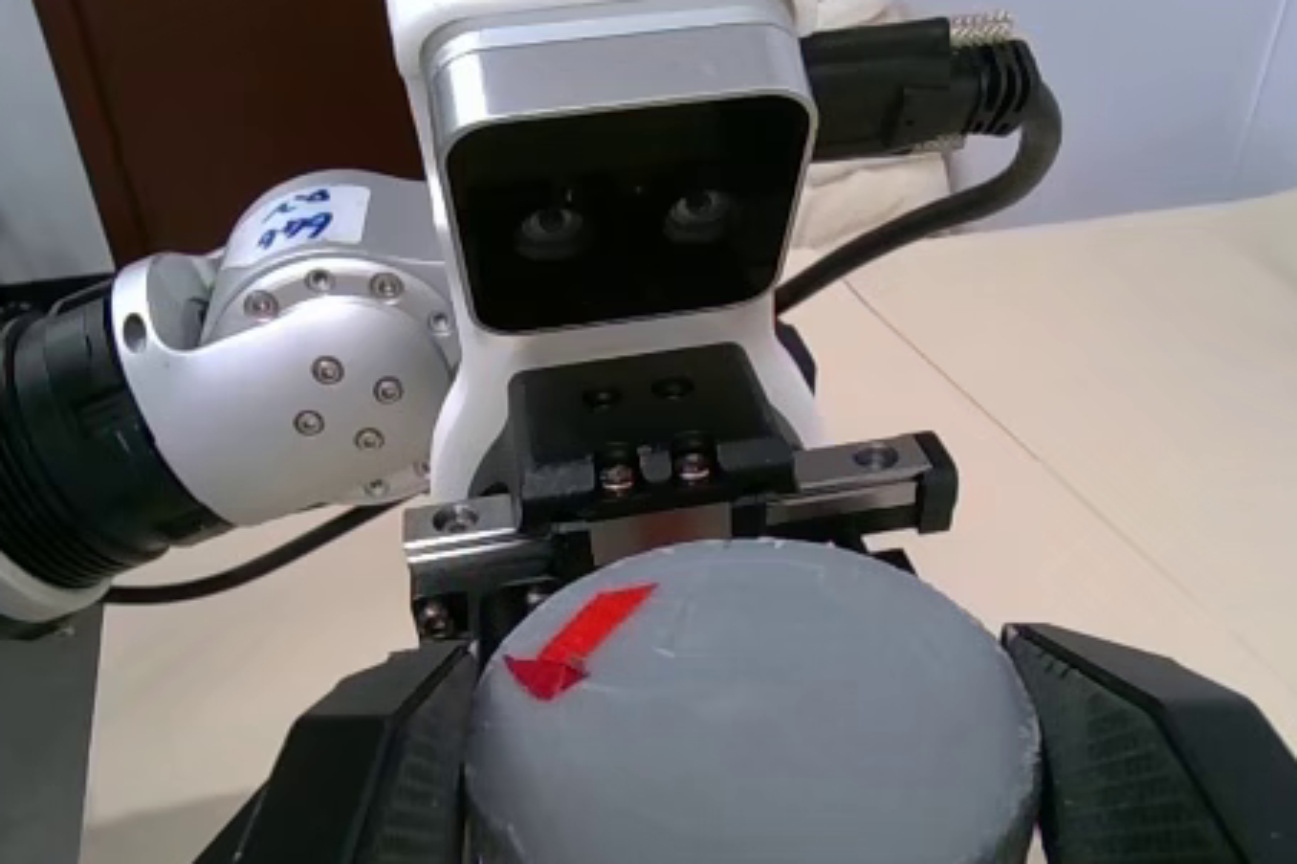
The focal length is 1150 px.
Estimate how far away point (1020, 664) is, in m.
0.102
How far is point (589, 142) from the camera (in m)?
0.118
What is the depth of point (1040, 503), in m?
0.474
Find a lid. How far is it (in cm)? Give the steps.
Location: (753, 762)
Edges: (469, 779), (1034, 779)
Size in pixels = 1034 − 469 = 565 px
Actual size ≈ 4.5 cm
Distance = focal length × actual size ÷ size in pixels = 1150 × 4.5 ÷ 565 = 9.2 cm
